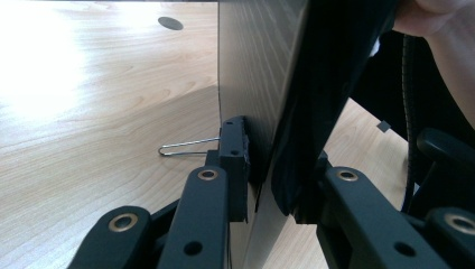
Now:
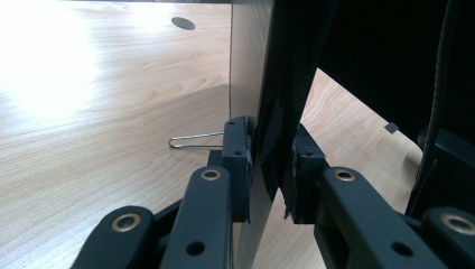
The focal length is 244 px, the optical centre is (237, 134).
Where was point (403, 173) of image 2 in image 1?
[397, 171]
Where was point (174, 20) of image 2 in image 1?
[160, 20]
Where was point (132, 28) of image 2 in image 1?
[117, 30]
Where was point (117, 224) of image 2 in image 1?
on the gripper
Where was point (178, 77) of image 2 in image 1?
[166, 81]
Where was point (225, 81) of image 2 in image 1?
[215, 83]
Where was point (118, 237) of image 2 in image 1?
on the gripper
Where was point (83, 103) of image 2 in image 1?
[64, 112]
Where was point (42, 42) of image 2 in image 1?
[17, 46]
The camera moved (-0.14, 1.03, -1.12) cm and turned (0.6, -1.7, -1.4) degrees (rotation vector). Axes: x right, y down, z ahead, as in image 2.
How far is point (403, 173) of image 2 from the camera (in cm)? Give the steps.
In image 1: (397, 171)
Lens distortion: small
With the camera's turn undone = (397, 171) rotated by (-0.6, 1.7, 1.4) degrees = (407, 178)
Disparity in y = 178 - 173 = 5 px, too small to triangulate
Depth by eye ≈ 42.6 cm
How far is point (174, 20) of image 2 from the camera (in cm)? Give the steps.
In image 1: (160, 20)
Lens distortion: small
With the camera's turn undone = (160, 20) rotated by (-0.6, 1.7, 1.4) degrees = (171, 22)
Disparity in x = 171 - 174 = -3 px, too small to triangulate
Depth by eye ≈ 48.8 cm
